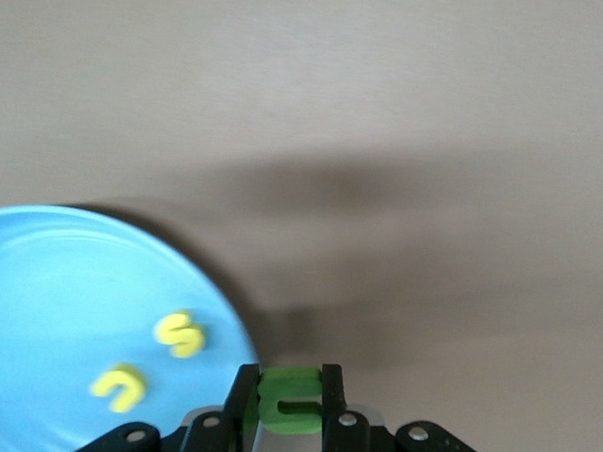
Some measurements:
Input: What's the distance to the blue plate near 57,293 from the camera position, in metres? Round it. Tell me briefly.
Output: Estimated at 0.22 meters.
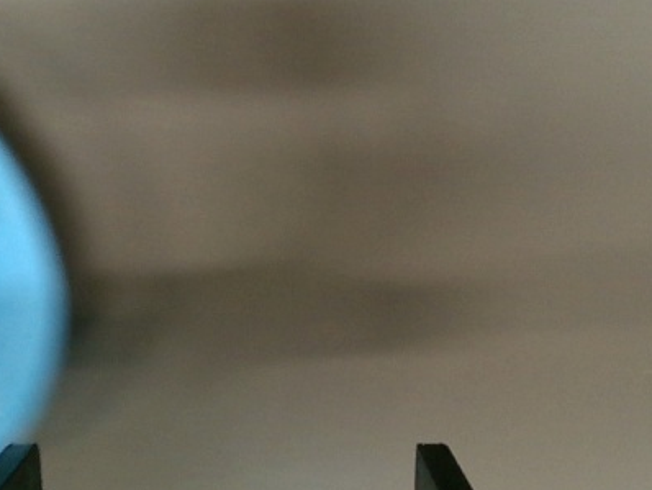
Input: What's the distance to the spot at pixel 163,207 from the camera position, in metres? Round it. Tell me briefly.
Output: Estimated at 0.21 meters.
